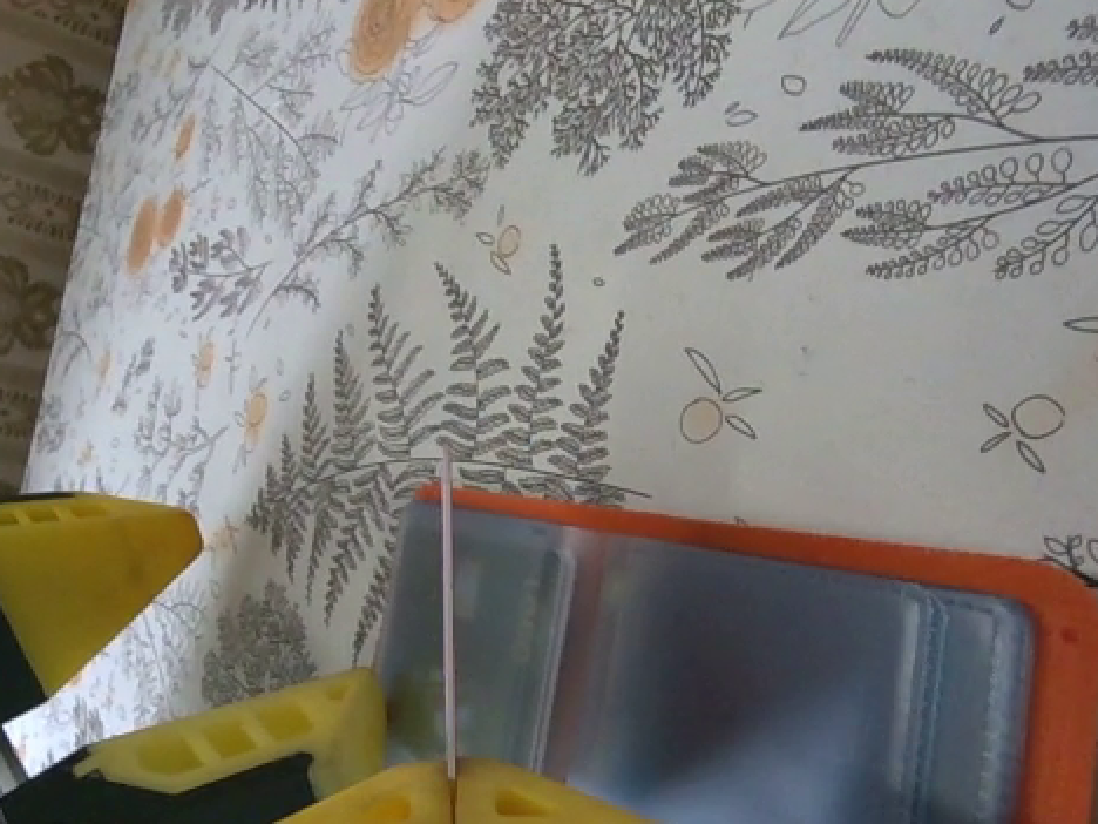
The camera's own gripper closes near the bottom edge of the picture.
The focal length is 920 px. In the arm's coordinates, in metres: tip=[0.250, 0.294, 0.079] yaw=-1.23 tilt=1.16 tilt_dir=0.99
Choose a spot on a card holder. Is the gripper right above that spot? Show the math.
Card holder: at (812, 698)
Spot straight below the gripper: (772, 809)
Gap right in the picture ≈ 0.008 m
Gap up in the picture ≈ 0.014 m
Picture right, in the arm's axes = (cos(yaw), sin(yaw)) = (cos(-1.23), sin(-1.23)) = (0.334, -0.942)
Picture up, in the arm's axes = (-sin(yaw), cos(yaw)) = (0.942, 0.334)
Move = gap right × picture right + gap up × picture up = 0.008 × (0.334, -0.942) + 0.014 × (0.942, 0.334) = (0.016, -0.003) m
Target = tip + move = (0.250, 0.294) + (0.016, -0.003) = (0.266, 0.291) m
Distance to move = √(0.016² + (-0.003)²) = 0.016 m
Lined up (within 0.02 m)? 0.016 < 0.02, so yes
